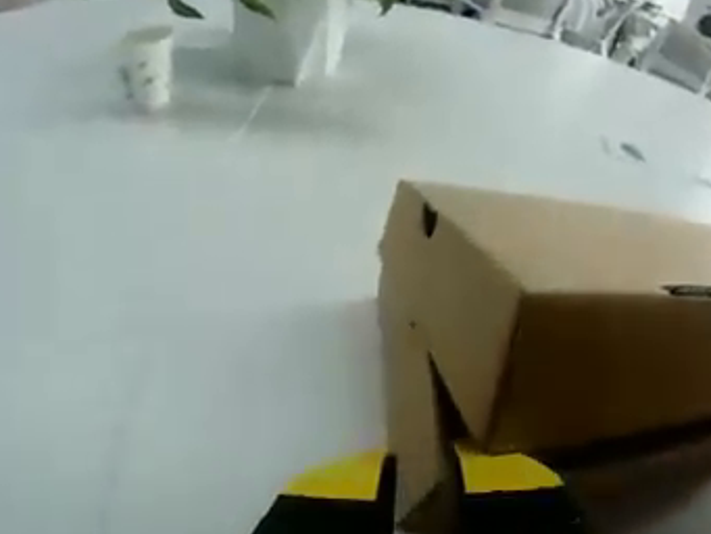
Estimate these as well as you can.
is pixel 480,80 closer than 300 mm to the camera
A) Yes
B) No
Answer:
B) No
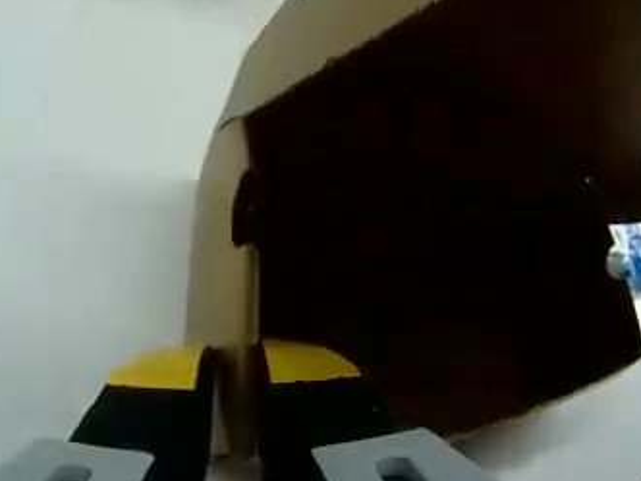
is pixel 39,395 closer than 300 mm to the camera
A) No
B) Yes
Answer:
B) Yes
